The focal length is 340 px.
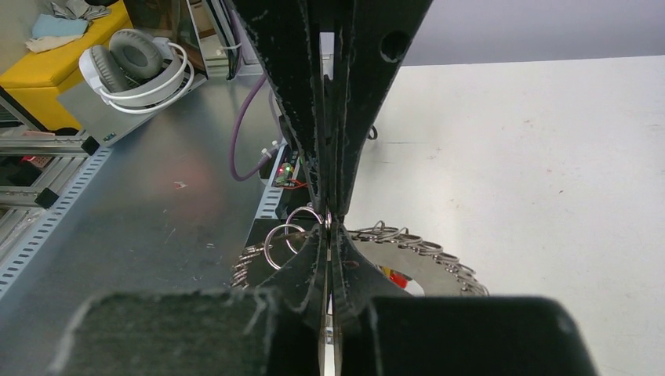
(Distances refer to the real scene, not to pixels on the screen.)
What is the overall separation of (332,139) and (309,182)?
24 millimetres

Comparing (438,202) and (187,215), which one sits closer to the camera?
(438,202)

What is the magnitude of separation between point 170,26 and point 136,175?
358mm

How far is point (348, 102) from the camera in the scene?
0.103 m

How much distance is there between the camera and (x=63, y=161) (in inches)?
25.11

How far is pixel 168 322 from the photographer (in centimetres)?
3.1

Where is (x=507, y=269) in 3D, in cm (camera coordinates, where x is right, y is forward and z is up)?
(19.4, 37.4, -8.8)

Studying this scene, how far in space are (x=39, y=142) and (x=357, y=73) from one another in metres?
0.829

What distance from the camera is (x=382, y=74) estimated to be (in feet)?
0.313

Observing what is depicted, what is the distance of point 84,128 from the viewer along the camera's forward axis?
66.1cm

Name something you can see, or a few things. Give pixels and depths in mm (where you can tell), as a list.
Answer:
- metal bench (141, 227): 503 mm
- grey plate (430, 263)

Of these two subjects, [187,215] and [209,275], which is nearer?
[209,275]

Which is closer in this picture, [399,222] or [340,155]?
[340,155]

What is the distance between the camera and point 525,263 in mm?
375

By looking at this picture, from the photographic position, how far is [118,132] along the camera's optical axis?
0.631 m

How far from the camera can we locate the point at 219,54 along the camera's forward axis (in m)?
0.720

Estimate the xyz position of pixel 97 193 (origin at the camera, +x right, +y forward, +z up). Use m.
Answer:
(-0.396, 0.565, -0.005)

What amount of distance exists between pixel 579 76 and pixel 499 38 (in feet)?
0.507
